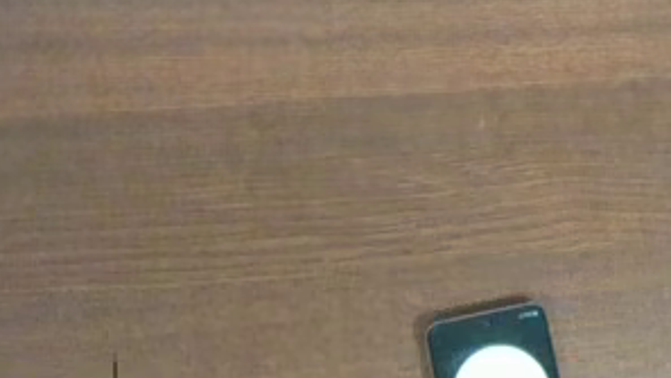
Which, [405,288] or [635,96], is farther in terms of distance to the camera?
[635,96]

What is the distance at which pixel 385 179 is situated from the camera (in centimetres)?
44.4

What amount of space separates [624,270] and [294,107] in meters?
0.225

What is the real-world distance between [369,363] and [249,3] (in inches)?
9.12

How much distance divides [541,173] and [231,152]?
0.187 metres

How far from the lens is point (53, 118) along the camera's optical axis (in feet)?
1.495

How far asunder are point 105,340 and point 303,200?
0.426 ft

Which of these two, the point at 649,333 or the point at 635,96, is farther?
the point at 635,96

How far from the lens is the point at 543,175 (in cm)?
44.3

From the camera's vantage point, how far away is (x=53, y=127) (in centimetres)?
45.4

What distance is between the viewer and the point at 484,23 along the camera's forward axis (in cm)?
46.9

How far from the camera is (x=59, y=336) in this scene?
0.424m

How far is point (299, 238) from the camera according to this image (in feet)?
1.430

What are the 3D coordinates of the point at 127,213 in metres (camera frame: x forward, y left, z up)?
(0.441, 0.114, -0.014)

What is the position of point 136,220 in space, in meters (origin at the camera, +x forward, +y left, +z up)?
(0.440, 0.108, -0.018)

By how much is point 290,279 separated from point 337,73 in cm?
13.0

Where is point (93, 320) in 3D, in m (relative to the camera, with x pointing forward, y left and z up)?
(0.426, 0.127, -0.071)

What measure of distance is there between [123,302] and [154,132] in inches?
3.88

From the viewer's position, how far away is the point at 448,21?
1.541 feet

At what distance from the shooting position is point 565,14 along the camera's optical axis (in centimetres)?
47.1

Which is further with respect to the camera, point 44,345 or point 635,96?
point 635,96
